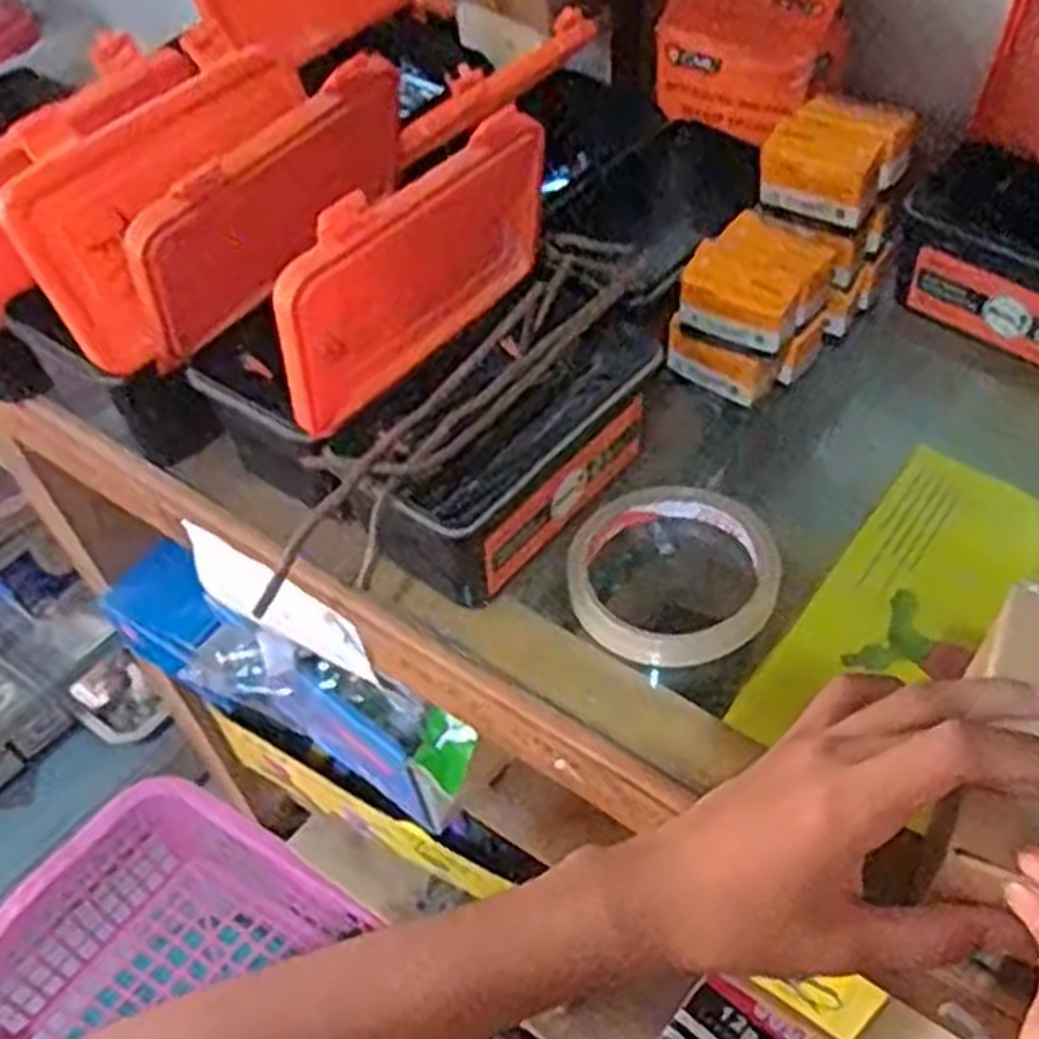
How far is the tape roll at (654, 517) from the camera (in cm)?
46.6
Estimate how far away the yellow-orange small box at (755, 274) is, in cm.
49.9
